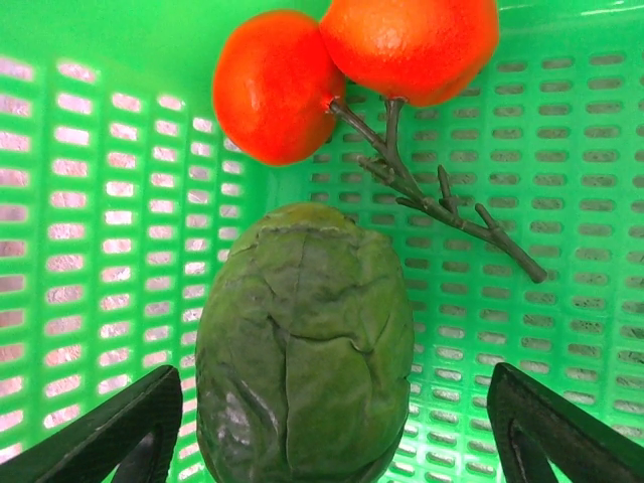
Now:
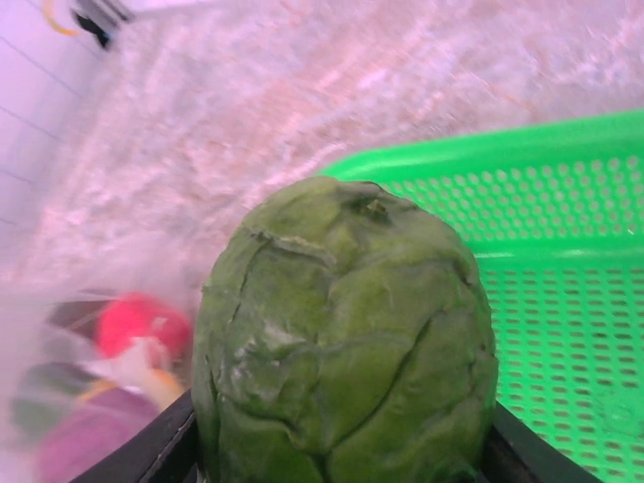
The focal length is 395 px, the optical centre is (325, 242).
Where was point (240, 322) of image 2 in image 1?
moved
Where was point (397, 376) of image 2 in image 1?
moved
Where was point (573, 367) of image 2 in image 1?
out of view
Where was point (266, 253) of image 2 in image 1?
moved
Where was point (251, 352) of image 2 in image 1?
moved
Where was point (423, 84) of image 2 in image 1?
out of view
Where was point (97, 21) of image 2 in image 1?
out of view
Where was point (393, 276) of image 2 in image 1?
moved
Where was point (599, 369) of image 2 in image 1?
out of view
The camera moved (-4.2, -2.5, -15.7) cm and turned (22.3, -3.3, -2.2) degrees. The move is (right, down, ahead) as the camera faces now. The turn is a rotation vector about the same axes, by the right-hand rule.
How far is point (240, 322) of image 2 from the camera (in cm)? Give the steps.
In image 1: it moved, so can't triangulate
Depth: about 6.9 cm
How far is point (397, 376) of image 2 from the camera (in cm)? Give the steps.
In image 1: it moved, so can't triangulate
Depth: about 6.3 cm
